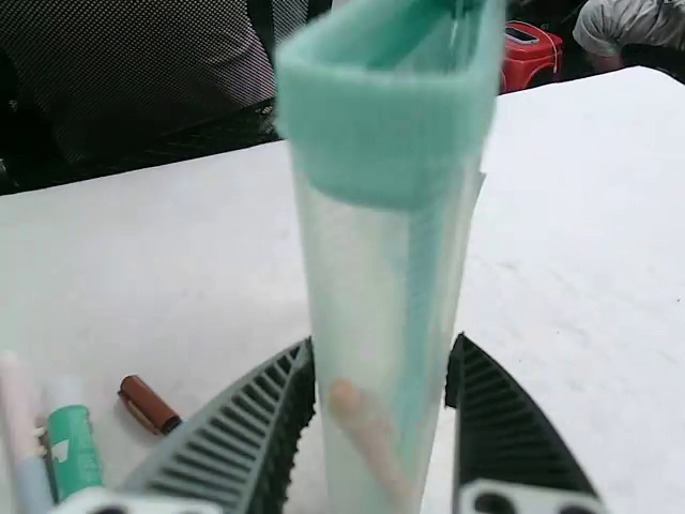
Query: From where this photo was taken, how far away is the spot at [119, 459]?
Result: 23.8 centimeters
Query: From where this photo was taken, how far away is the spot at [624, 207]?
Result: 40.8 centimeters
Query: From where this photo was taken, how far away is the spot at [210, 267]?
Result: 34.1 centimeters
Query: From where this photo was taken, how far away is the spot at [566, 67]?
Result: 197.1 centimeters
